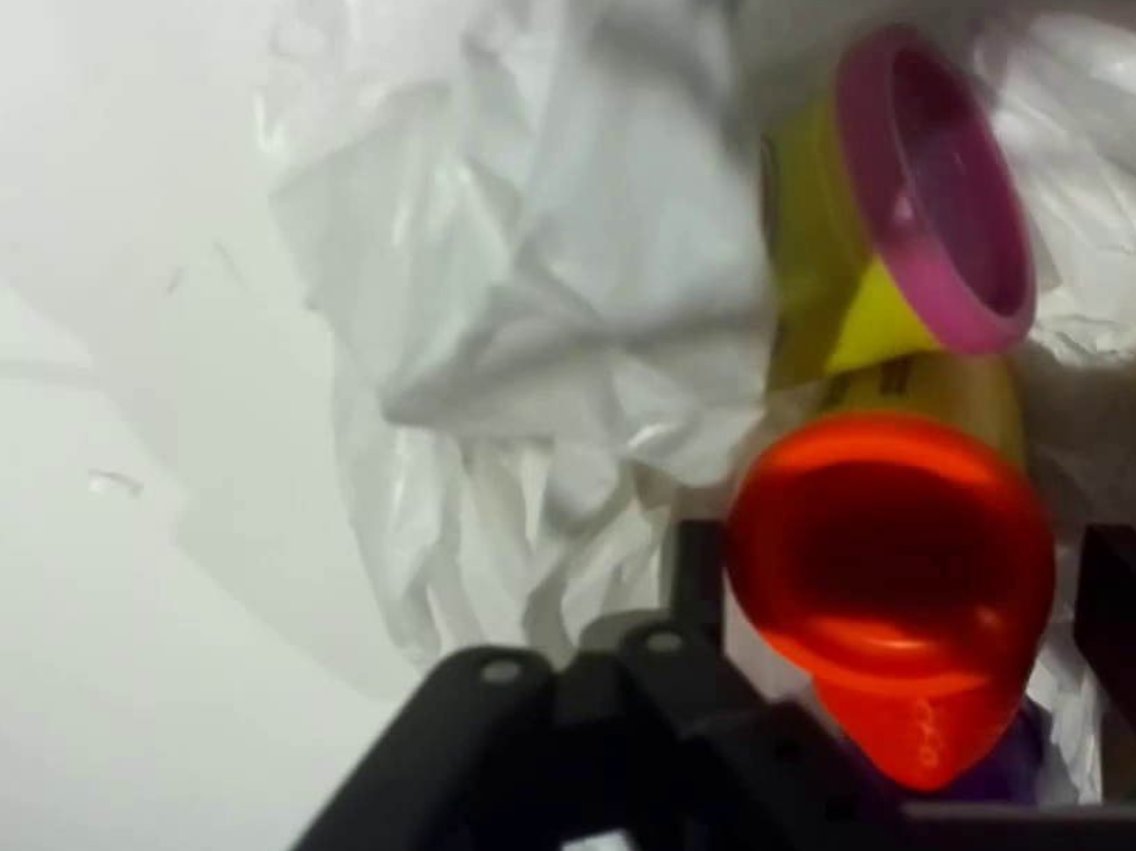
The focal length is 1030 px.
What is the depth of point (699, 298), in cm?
12.6
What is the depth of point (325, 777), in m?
0.328
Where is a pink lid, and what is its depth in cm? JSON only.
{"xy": [918, 140], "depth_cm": 15.0}
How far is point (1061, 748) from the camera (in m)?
0.225
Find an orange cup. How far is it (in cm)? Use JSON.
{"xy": [887, 521], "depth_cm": 15.2}
